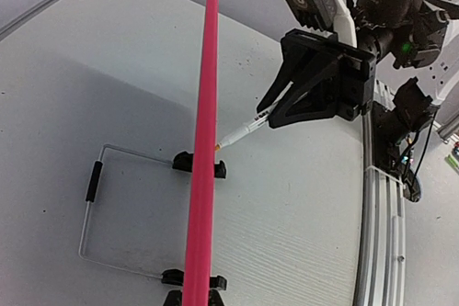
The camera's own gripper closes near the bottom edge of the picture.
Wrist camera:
The side-to-side move that centers the gripper on the white marker at (260, 119) is five centimetres right.
The camera is separated from the white marker at (260, 119) by twenty-six centimetres.
